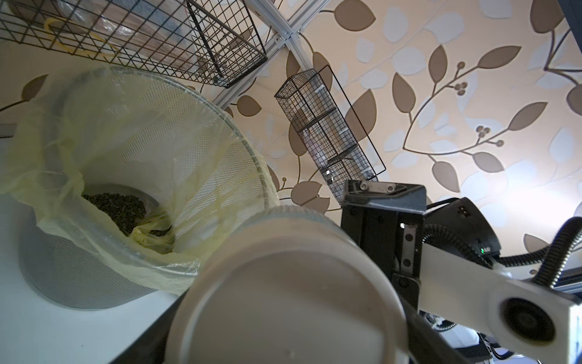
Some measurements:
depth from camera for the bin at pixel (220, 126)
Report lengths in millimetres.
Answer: 360 mm
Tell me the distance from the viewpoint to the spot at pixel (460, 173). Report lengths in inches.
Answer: 23.5 in
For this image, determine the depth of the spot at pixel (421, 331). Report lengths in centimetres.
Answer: 6.7 cm
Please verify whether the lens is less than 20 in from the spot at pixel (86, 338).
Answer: Yes
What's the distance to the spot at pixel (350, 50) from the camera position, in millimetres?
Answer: 597 mm
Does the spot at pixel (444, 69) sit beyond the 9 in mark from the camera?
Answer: Yes
